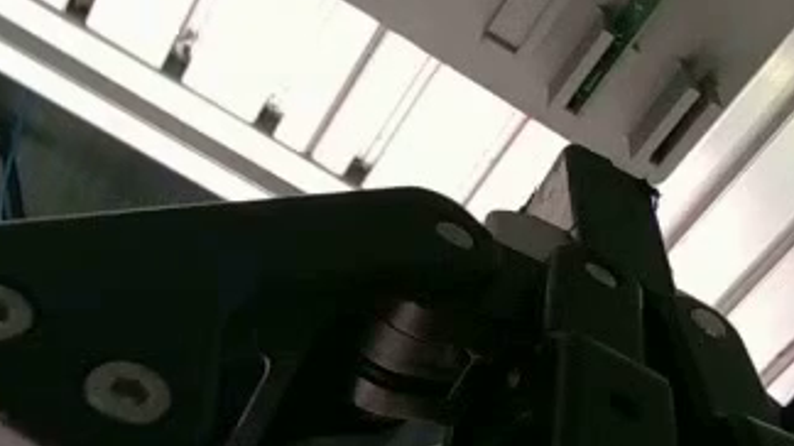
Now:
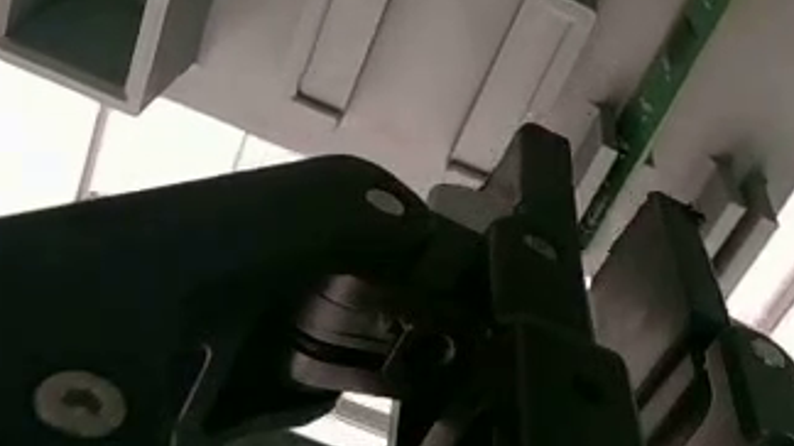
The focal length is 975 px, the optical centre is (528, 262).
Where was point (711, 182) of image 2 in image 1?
[677, 76]
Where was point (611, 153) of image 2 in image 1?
[609, 36]
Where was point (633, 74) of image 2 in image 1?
out of view
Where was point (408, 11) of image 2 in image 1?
out of view
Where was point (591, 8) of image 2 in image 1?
out of view
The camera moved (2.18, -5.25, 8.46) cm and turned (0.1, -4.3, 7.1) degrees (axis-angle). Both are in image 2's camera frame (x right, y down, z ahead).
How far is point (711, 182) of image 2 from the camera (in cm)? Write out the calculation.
In image 1: (677, 76)
Lens distortion: small
Corrected for the turn = (677, 76) rotated by (-0.1, 4.3, -7.1) degrees = (728, 53)
Disparity in y = 53 - 182 = -129 px
Pixels from centre = 53 - 262 = -209 px
Depth = (focal length * move down - pixels from centre * move ahead) / disparity = (975 * (-5.25) - (-209) * 8.46) / (-129) = (-5118.75 - (-1768.14)) / (-129) = -3350.61 / (-129) = 26.0 cm
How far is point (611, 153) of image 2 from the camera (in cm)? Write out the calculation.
In image 1: (609, 36)
Lens distortion: small
Corrected for the turn = (609, 36) rotated by (-0.1, 4.3, -7.1) degrees = (654, 23)
Disparity in y = 23 - 153 = -130 px
Pixels from centre = 23 - 262 = -239 px
Depth = (focal length * move down - pixels from centre * move ahead) / disparity = (975 * (-5.25) - (-239) * 8.46) / (-130) = (-5118.75 - (-2021.94)) / (-130) = -3096.81 / (-130) = 23.8 cm
